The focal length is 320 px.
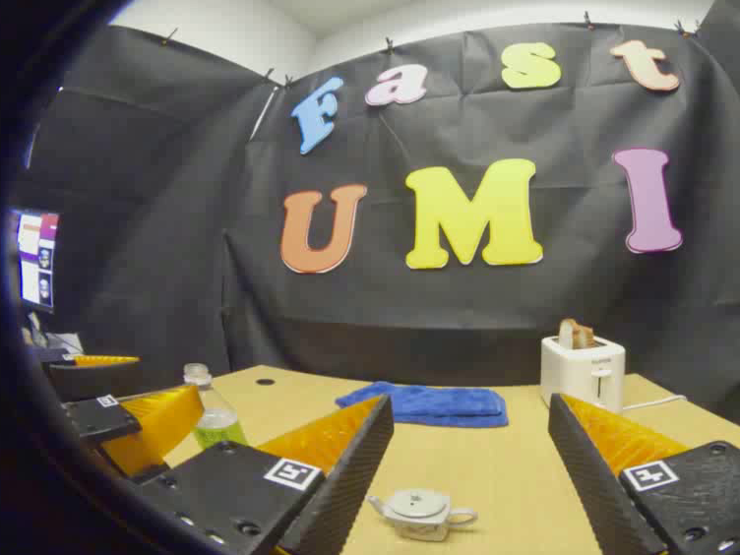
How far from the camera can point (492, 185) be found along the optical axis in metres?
0.746

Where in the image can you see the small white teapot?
(423, 513)

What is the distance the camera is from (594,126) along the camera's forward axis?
0.599 meters

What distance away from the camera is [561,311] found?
0.641 m

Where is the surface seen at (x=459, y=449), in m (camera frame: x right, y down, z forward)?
(0.122, 0.333, 0.446)

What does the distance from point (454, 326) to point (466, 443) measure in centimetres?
36.5

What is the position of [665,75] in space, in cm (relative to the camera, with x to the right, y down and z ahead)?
(83.9, -74.4, 43.8)

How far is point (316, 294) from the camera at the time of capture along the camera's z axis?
38.64 inches

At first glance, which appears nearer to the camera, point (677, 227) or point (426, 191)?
point (677, 227)

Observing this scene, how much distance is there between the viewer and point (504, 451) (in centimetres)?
41.2

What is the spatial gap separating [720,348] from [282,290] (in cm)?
133.5

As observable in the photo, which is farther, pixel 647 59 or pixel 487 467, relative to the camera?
pixel 647 59

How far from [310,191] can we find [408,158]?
0.371m

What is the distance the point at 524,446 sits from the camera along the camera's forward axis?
16.23 inches

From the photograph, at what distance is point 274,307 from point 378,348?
1.365 ft

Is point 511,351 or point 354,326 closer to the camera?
point 511,351

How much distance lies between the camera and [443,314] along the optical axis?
0.787 metres

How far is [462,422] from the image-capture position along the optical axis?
0.538 meters
